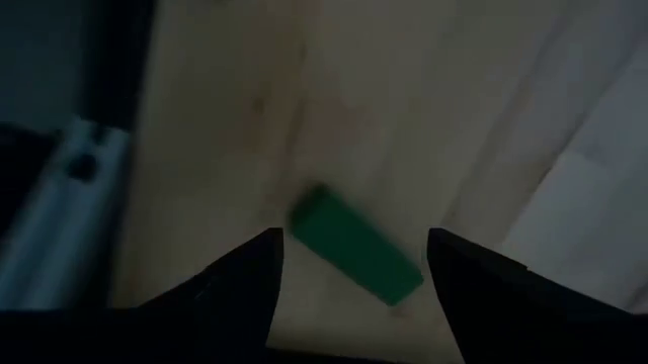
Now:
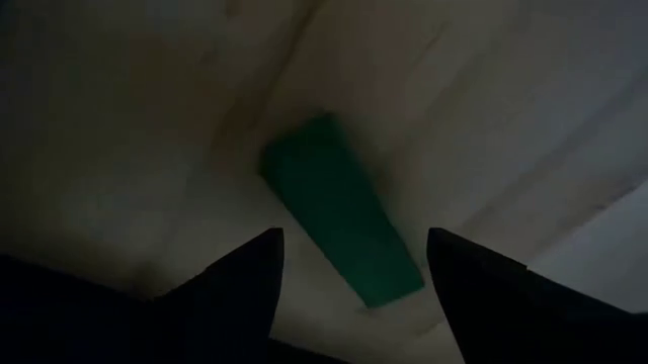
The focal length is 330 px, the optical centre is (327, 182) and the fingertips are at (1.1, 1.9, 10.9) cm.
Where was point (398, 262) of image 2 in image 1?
[402, 265]
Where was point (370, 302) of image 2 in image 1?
[390, 302]
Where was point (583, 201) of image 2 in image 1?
[519, 187]
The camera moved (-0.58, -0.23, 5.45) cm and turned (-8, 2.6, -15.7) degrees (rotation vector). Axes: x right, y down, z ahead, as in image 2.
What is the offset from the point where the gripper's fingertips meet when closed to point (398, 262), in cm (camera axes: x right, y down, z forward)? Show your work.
Match in image 1: (402, 265)
Lens distortion: small
Corrected for the turn = (402, 265) rotated by (8, -2.6, 15.7) degrees = (367, 232)
Shift in x = 367 − 398 = -31 px
Pixels from centre = 367 − 327 = 40 px
Depth = (focal length × move right − pixels from centre × move ahead) ÷ shift = (330 × (-0.58) − 40 × 5.45) ÷ (-31) = (-191.4 − 218) ÷ (-31) = -409.4 ÷ (-31) = 13.2 cm
Right of the camera = (x − centre x) × depth ÷ focal length = (398 − 327) × 13.2 ÷ 330 = 2.8 cm
Down from the camera = (y − centre y) × depth ÷ focal length = (262 − 182) × 13.2 ÷ 330 = 3.2 cm
Offset = (right, down, depth) − fingertips = (2.8, 3.2, 13.2) − (1.1, 1.9, 10.9) = (1.7, 1.3, 2.3) cm
Between the fingers? no
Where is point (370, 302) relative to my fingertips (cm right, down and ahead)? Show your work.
Match in image 1: (390, 302)
Lens distortion: small
Corrected for the turn = (390, 302) rotated by (8, -2.6, 15.7) degrees = (345, 262)
Shift in y = 262 − 302 = -40 px
Pixels from centre = 262 − 182 = 80 px
Depth = (focal length × move down − pixels from centre × move ahead) ÷ shift = (330 × (-0.23) − 80 × 5.45) ÷ (-40) = (-75.9 − 436) ÷ (-40) = -511.9 ÷ (-40) = 12.8 cm
Right of the camera = (x − centre x) × depth ÷ focal length = (370 − 327) × 12.8 ÷ 330 = 1.7 cm
Down from the camera = (y − centre y) × depth ÷ focal length = (302 − 182) × 12.8 ÷ 330 = 4.7 cm
Offset = (right, down, depth) − fingertips = (1.7, 4.7, 12.8) − (1.1, 1.9, 10.9) = (0.6, 2.8, 1.9) cm
Between the fingers? no
